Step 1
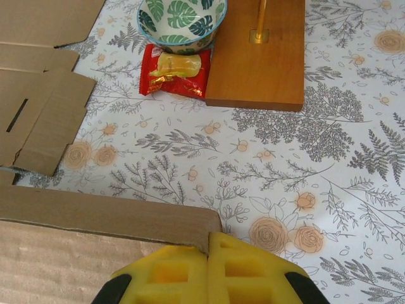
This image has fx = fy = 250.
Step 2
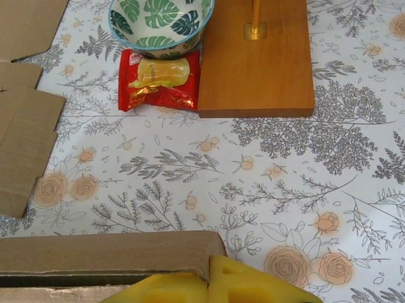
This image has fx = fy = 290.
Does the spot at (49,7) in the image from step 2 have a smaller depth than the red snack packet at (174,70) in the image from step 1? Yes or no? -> No
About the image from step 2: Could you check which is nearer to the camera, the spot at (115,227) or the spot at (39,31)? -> The spot at (115,227)
